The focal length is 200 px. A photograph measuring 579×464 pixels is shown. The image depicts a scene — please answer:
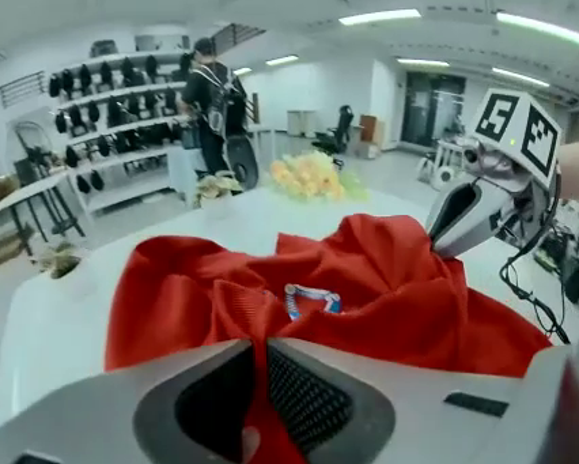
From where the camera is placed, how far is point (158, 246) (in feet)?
0.598

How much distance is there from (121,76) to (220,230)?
2829mm

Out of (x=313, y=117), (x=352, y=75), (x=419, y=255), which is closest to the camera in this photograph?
(x=419, y=255)

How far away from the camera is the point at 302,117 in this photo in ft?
17.554

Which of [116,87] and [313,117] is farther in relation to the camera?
[313,117]

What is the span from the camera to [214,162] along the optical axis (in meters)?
1.578

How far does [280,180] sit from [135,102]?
2676mm

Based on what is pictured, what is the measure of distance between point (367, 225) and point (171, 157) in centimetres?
245.4

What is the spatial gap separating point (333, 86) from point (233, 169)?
471.1 cm

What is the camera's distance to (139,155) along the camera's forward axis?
2052 mm

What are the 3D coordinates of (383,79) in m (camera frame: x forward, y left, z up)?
(4.322, -2.465, 3.797)

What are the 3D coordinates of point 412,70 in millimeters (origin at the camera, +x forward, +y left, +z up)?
(4737, -3735, 4699)

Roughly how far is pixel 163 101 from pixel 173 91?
0.588 feet

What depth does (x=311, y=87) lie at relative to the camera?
4940 millimetres

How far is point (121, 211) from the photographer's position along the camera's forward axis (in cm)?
211.7

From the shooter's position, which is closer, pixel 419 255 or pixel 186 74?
pixel 419 255

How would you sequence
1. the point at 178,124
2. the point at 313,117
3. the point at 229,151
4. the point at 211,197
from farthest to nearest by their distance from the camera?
the point at 313,117, the point at 178,124, the point at 229,151, the point at 211,197

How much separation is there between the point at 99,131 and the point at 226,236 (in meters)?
2.728

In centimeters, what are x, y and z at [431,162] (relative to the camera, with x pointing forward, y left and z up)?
(325.5, -255.4, 122.8)

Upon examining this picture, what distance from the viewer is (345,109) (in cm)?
317.1

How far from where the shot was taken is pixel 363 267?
0.218 m

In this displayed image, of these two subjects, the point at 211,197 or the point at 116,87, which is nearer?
the point at 211,197

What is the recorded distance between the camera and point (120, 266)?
0.818ft
